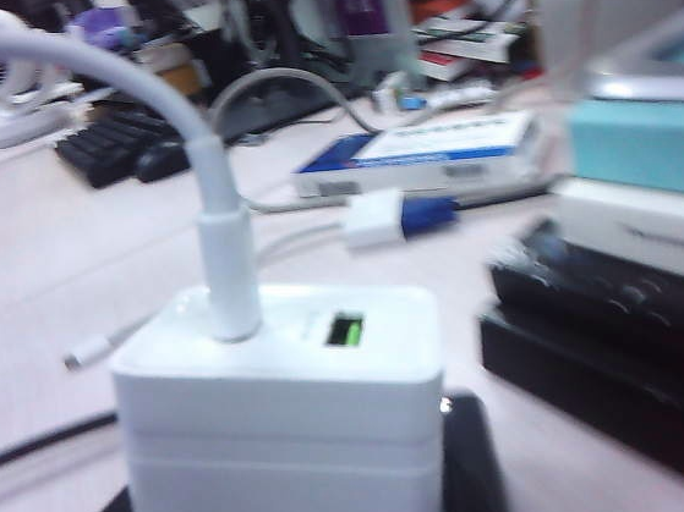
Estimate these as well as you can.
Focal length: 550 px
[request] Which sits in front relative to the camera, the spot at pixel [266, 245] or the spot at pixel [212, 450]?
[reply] spot at pixel [212, 450]
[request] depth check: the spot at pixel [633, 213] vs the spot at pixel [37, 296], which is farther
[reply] spot at pixel [37, 296]
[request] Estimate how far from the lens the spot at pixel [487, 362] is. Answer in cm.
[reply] 23.1
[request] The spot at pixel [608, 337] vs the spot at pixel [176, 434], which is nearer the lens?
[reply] spot at pixel [176, 434]
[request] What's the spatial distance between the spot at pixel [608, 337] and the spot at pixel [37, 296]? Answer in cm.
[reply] 44.0
